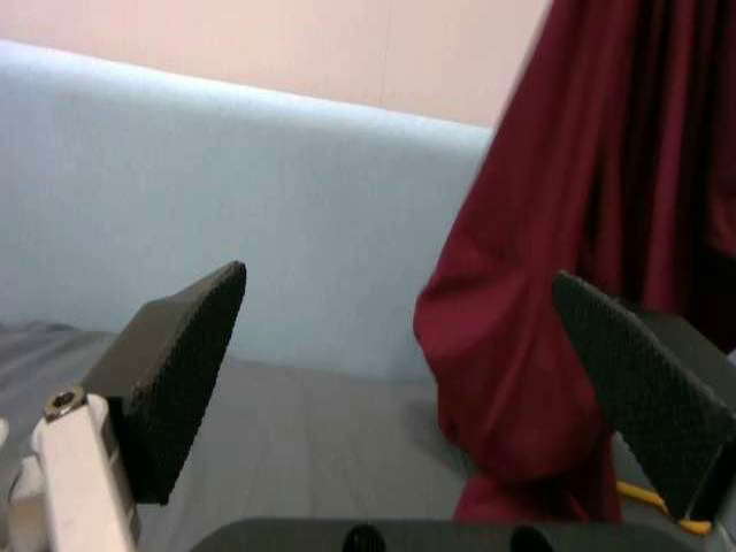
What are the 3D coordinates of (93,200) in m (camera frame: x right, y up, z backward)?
(-0.475, 0.105, -0.644)

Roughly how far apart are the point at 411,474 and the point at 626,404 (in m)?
0.421

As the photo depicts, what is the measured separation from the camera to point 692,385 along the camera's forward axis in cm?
7.6

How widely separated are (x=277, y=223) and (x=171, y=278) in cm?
21.4

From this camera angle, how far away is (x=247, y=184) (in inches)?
26.22

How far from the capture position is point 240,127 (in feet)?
2.105

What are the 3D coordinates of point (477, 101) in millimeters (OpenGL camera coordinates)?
(234, 278, -767)

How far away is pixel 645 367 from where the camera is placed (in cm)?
8.8

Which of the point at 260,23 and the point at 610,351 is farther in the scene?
the point at 260,23

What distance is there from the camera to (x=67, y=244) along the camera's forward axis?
654 mm

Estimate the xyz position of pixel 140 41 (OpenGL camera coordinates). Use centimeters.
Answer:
(-41.7, 33.3, -68.3)

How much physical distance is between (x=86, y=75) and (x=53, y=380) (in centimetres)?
36.3

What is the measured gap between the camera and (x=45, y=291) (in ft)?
2.184

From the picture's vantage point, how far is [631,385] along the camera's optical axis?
9.2 centimetres

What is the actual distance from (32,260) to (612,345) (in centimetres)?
85.9

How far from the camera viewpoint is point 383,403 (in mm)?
602

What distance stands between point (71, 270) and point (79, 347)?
13.2 centimetres

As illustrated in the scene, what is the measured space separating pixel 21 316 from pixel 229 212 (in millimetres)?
408

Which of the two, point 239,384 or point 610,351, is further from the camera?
point 239,384

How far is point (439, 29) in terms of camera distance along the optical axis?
0.718 m
